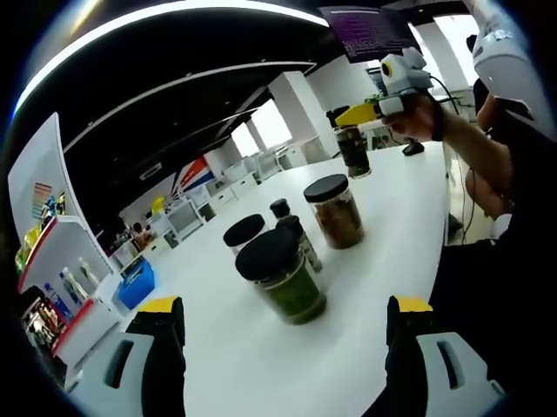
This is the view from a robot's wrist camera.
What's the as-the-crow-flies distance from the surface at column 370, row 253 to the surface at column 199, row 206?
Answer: ~2410 mm
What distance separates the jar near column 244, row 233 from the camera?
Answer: I'd estimate 310 mm.
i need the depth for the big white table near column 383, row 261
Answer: I'd estimate 259 mm.
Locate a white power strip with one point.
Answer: I can't tell, because I don't see any white power strip.
